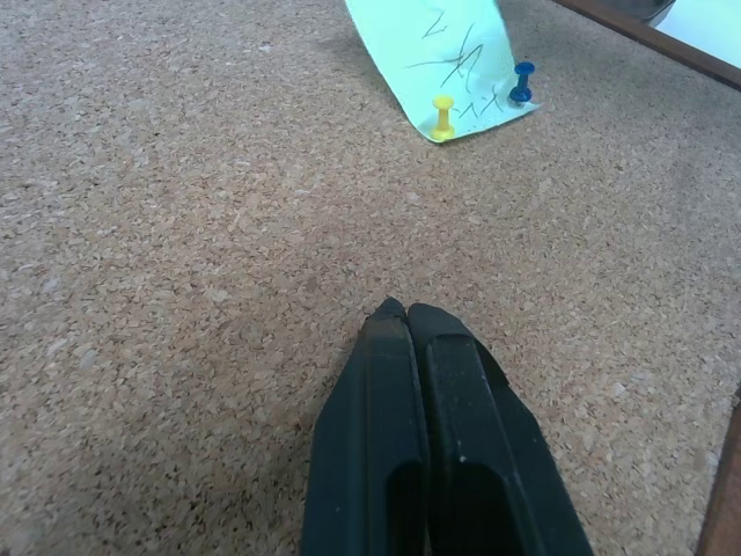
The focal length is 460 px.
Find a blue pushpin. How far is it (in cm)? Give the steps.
Position in the image: (523, 81)
Edges: (519, 105), (524, 62)
Size in the image = √((524 − 519)² + (105 − 62)²) = 43 px
Actual size ≈ 1.5 cm
Distance from the camera = focal length × actual size / size in the image = 460 × 1.5 / 43 = 16.0 cm
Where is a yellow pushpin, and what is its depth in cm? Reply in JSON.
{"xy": [444, 115], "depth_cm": 14.5}
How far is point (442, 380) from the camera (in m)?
0.069
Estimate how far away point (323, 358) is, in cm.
10.0
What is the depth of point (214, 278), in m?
0.106
